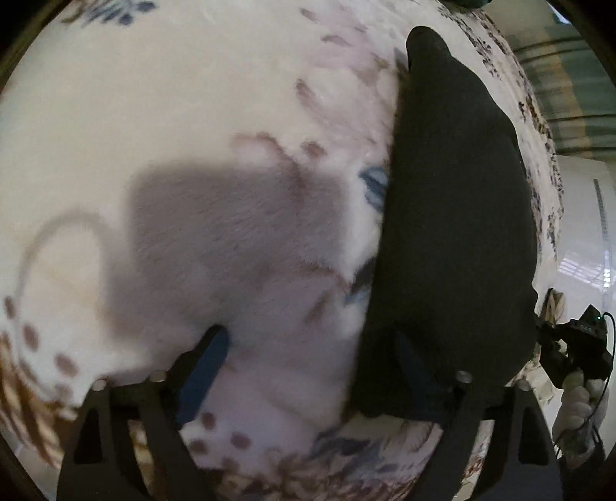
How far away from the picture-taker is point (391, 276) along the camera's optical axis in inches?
4.45

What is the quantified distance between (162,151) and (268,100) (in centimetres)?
5.2

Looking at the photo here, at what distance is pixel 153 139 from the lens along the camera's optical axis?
0.071 metres

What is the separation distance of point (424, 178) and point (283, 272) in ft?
0.278

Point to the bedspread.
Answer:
[173, 96]

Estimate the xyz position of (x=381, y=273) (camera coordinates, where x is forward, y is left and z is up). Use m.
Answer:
(0.117, -0.035, -0.006)

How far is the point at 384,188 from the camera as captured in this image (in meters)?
0.118

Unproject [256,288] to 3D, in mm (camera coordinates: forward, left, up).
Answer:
(96, 23, -12)

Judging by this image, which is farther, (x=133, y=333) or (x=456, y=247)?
(x=456, y=247)

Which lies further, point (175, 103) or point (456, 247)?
point (456, 247)

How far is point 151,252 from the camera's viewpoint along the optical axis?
7.6cm

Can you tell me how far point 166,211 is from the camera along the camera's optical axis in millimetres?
77

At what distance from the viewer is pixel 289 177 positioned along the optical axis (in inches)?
3.80

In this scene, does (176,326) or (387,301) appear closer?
(176,326)

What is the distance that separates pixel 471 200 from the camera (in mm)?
95

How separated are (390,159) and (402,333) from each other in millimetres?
93

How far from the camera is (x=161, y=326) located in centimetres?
7.9

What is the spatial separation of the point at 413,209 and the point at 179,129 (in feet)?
0.374
